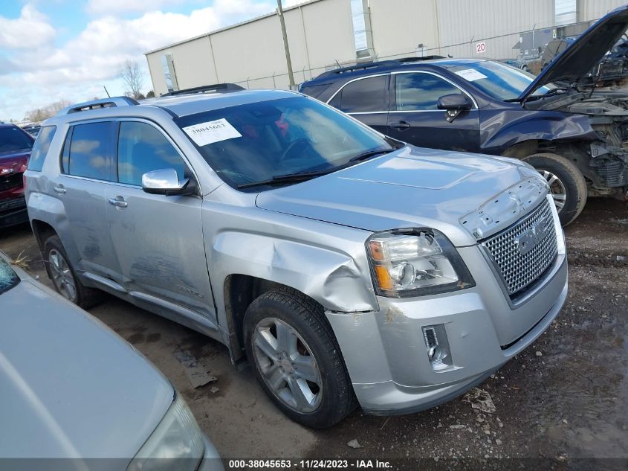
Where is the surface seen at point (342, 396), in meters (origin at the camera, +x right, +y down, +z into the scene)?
(0.14, 0.78, 2.43)

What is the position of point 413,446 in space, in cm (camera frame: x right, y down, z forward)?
(50, 106, 253)

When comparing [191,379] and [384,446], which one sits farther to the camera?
[191,379]

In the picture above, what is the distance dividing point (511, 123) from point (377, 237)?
11.4 feet

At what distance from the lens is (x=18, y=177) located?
795 cm

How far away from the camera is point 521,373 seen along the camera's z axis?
2961mm

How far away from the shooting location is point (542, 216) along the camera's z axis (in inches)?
108

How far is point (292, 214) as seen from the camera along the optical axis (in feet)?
8.18

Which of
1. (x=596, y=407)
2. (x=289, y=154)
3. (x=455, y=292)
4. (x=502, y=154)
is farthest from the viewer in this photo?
(x=502, y=154)

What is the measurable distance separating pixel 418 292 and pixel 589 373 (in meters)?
1.42

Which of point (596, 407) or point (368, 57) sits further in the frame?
point (368, 57)

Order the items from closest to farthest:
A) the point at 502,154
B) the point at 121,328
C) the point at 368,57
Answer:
the point at 121,328
the point at 502,154
the point at 368,57

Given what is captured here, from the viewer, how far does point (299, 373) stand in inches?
103

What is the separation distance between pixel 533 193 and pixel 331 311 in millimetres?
1299

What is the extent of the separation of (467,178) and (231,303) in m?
1.47

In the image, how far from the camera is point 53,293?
2.25 m

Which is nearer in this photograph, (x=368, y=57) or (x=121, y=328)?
(x=121, y=328)

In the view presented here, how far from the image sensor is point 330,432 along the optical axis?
270 centimetres

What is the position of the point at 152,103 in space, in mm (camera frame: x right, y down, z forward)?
(-1169, -954, 3643)

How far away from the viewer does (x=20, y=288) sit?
7.20 ft

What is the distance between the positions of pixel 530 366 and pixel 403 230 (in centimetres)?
145

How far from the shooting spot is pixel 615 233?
4.80 m

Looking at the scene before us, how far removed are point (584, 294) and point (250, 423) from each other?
2625mm
